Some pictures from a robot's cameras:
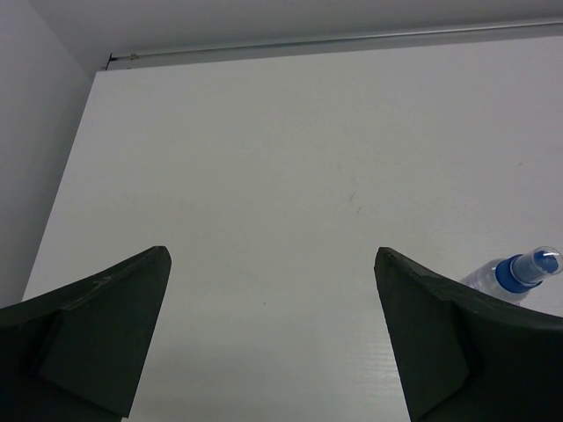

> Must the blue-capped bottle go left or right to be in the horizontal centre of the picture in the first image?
Left.
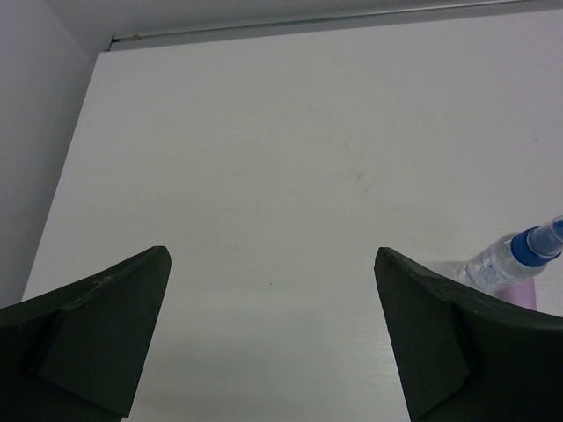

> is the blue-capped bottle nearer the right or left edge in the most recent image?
Right.
